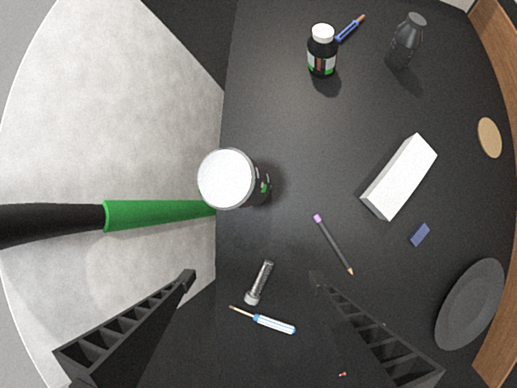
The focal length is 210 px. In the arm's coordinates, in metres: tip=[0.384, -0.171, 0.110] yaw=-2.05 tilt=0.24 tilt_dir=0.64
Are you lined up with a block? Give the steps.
Block: at (399, 178)
Going straight down, the gripper lands at: (285, 231)
Error right in the picture ≈ 0.170 m
Error up in the picture ≈ 0.079 m
Picture right, in the arm's axes = (cos(yaw), sin(yaw)) = (cos(-2.05), sin(-2.05)) = (-0.461, -0.887)
Picture up, in the arm's axes = (-sin(yaw), cos(yaw)) = (0.887, -0.461)
Move = error right * picture right + error up * picture up = 0.170 * (-0.461, -0.887) + 0.079 * (0.887, -0.461) = (-0.008, -0.187) m
New position = tip + move = (0.384, -0.171) + (-0.008, -0.187) = (0.376, -0.358) m
Distance to move = sqrt((-0.008)^2 + (-0.187)^2) = 0.187 m
Lined up (within 0.02 m)? 0.187 >= 0.02, so no
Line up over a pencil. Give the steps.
Pencil: at (333, 243)
Going straight down, the gripper lands at: (285, 231)
Error right in the picture ≈ 0.077 m
Error up in the picture ≈ -0.018 m
Picture right, in the arm's axes = (cos(yaw), sin(yaw)) = (cos(-2.05), sin(-2.05)) = (-0.461, -0.887)
Picture up, in the arm's axes = (-sin(yaw), cos(yaw)) = (0.887, -0.461)
Move = error right * picture right + error up * picture up = 0.077 * (-0.461, -0.887) + (-0.018) * (0.887, -0.461) = (-0.051, -0.060) m
New position = tip + move = (0.384, -0.171) + (-0.051, -0.060) = (0.333, -0.231) m
Distance to move = sqrt((-0.051)^2 + (-0.060)^2) = 0.079 m
Already lined up (within 0.02 m)? 0.079 >= 0.02, so no
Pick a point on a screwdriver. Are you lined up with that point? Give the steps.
Screwdriver: at (268, 322)
Going straight down, the gripper lands at: (285, 231)
Error right in the picture ≈ -0.023 m
Error up in the picture ≈ -0.163 m
Picture right, in the arm's axes = (cos(yaw), sin(yaw)) = (cos(-2.05), sin(-2.05)) = (-0.461, -0.887)
Picture up, in the arm's axes = (-sin(yaw), cos(yaw)) = (0.887, -0.461)
Move = error right * picture right + error up * picture up = -0.023 * (-0.461, -0.887) + (-0.163) * (0.887, -0.461) = (-0.134, 0.096) m
New position = tip + move = (0.384, -0.171) + (-0.134, 0.096) = (0.250, -0.075) m
Distance to move = sqrt((-0.134)^2 + 0.096^2) = 0.165 m
Lined up (within 0.02 m)? 0.165 >= 0.02, so no
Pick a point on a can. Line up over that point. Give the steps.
Can: at (232, 179)
Going straight down, the gripper lands at: (285, 231)
Error right in the picture ≈ -0.047 m
Error up in the picture ≈ 0.074 m
Picture right, in the arm's axes = (cos(yaw), sin(yaw)) = (cos(-2.05), sin(-2.05)) = (-0.461, -0.887)
Picture up, in the arm's axes = (-sin(yaw), cos(yaw)) = (0.887, -0.461)
Move = error right * picture right + error up * picture up = -0.047 * (-0.461, -0.887) + 0.074 * (0.887, -0.461) = (0.087, 0.008) m
New position = tip + move = (0.384, -0.171) + (0.087, 0.008) = (0.471, -0.163) m
Distance to move = sqrt(0.087^2 + 0.008^2) = 0.087 m
Already lined up (within 0.02 m)? 0.087 >= 0.02, so no
